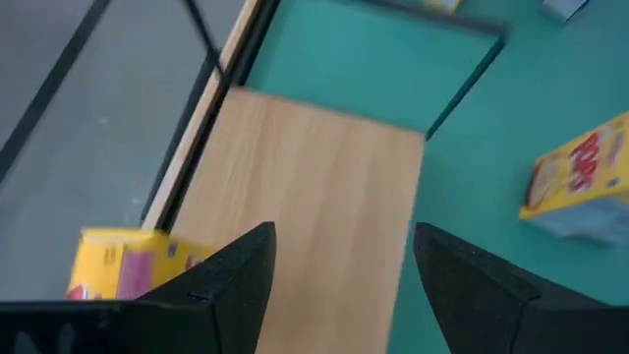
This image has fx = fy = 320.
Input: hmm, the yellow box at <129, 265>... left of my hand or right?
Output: Left.
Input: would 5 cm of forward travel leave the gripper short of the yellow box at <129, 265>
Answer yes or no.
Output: No.
